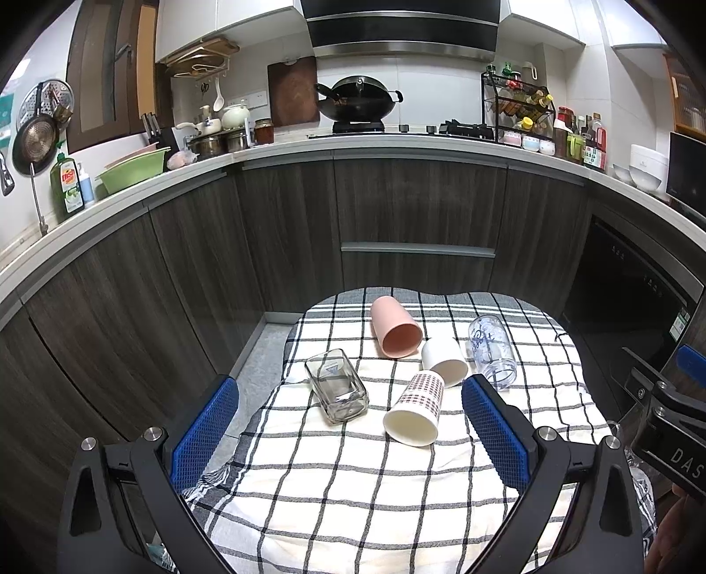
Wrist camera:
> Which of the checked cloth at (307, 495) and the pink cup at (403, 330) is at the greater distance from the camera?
The pink cup.
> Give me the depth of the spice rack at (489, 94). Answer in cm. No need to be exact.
~94cm.
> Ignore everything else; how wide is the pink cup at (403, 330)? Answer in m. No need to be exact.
~0.07m.
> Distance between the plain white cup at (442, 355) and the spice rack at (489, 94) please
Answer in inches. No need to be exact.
~54in.
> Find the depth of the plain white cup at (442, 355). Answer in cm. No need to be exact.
~37cm.
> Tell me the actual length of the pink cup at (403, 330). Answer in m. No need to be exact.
~0.12m.
